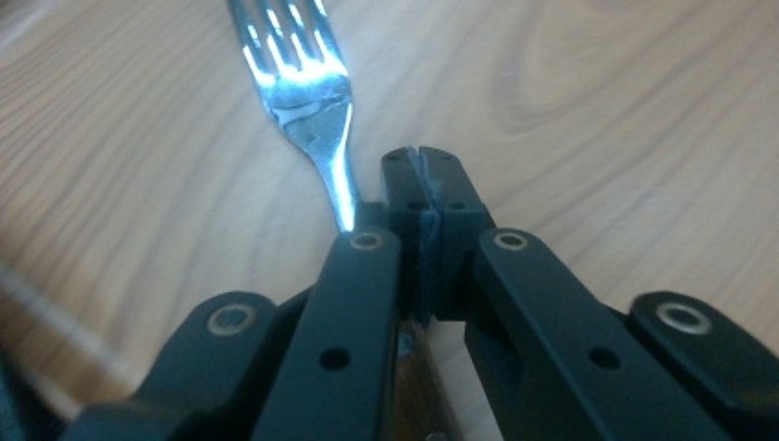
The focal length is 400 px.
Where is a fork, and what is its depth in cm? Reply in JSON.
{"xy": [285, 33], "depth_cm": 10.9}
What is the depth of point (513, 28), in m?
0.12
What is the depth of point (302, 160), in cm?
10.9
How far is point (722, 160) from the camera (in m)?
0.12
